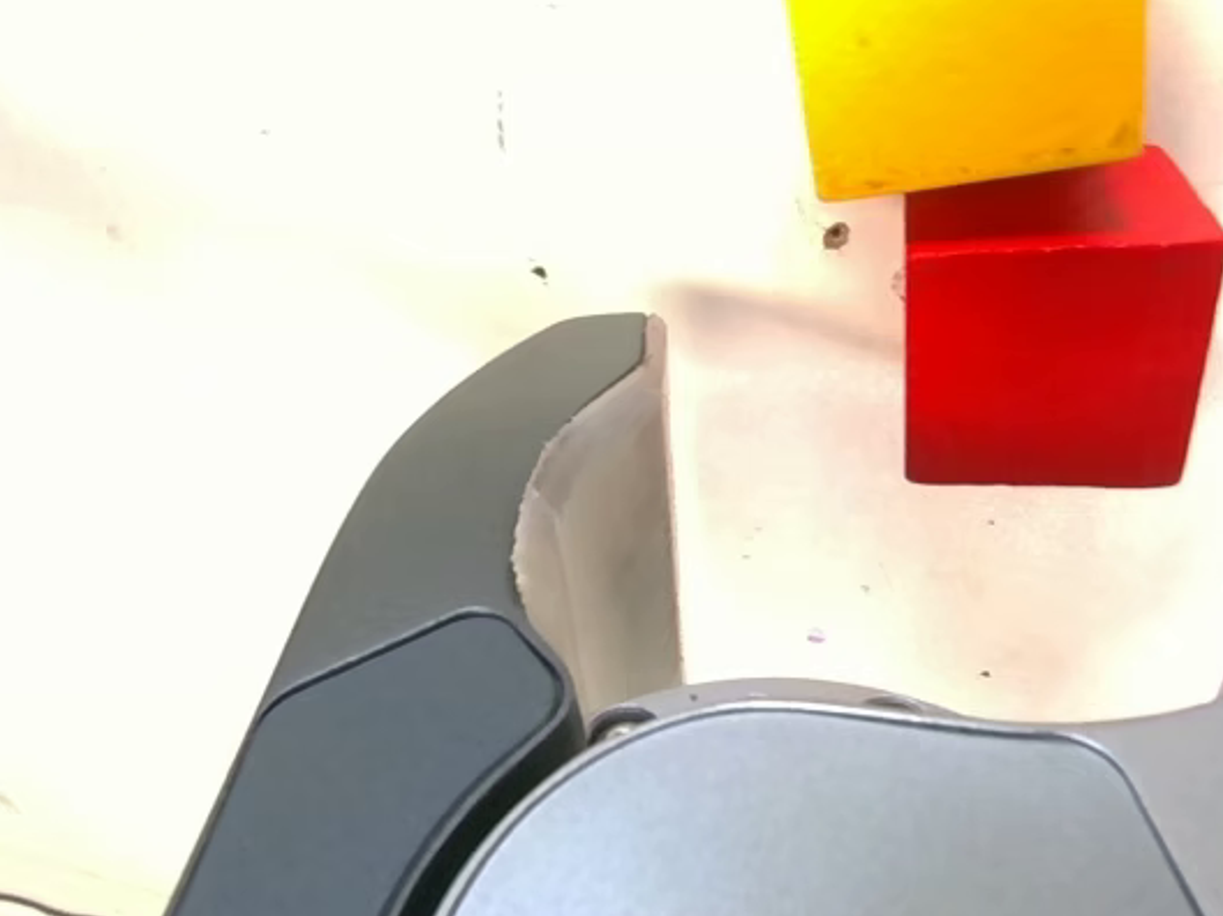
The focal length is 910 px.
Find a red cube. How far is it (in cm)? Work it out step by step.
Pixel: (1057, 327)
Endpoints: (905, 316), (1214, 316)
Size in the image = 1214 - 905 = 309 px
Physical size: about 4.0 cm
Depth = focal length * physical size / size in the image = 910 * 4.0 / 309 = 11.8 cm
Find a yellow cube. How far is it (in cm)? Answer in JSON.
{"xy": [962, 17], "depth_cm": 10.7}
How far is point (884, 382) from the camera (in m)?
0.182
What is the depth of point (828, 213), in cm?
16.5
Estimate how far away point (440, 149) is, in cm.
17.6
